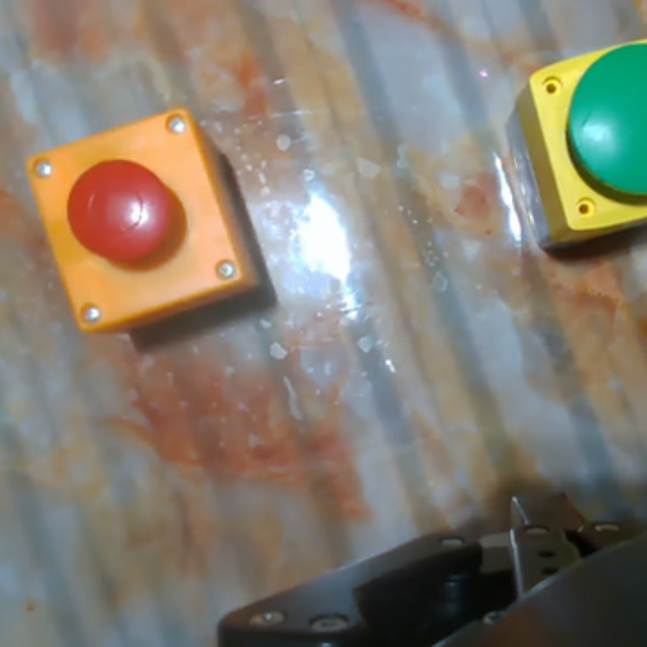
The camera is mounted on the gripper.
Input: Can I get the width of the orange box at (126, 295)?
A) 8.1 cm
B) 5.6 cm
Output: A) 8.1 cm
